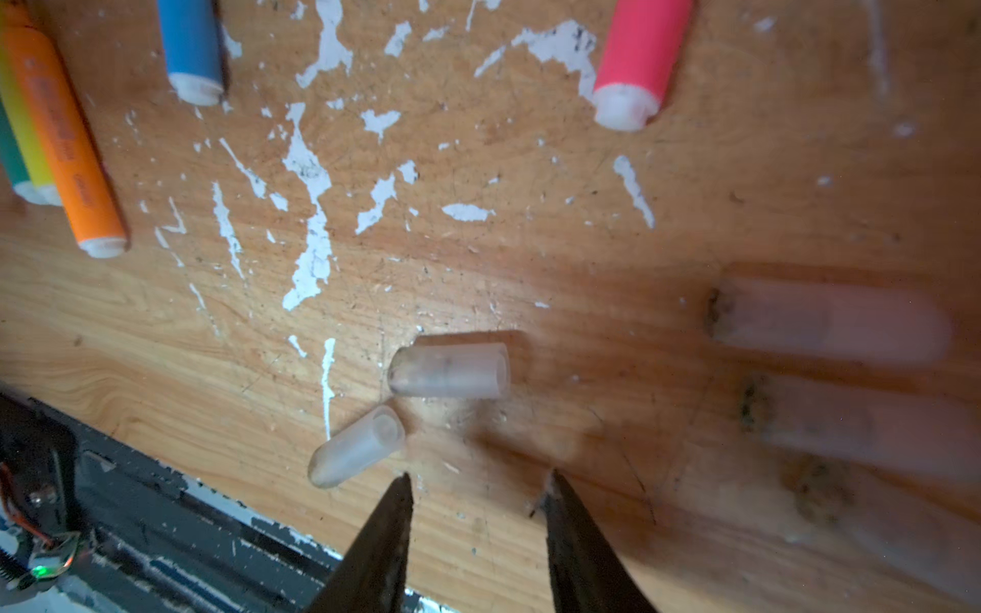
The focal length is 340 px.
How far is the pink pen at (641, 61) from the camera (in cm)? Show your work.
Real span ≈ 1.5 cm
Edge pixels: (604, 52), (672, 70)
Apparent span = sqrt((672 - 604)^2 + (70 - 52)^2) = 70 px
Distance from the camera = focal length * real span / apparent span = 340 * 1.5 / 70 = 7.3 cm
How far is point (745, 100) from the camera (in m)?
0.079
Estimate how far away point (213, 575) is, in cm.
18.7
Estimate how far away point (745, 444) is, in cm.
8.9
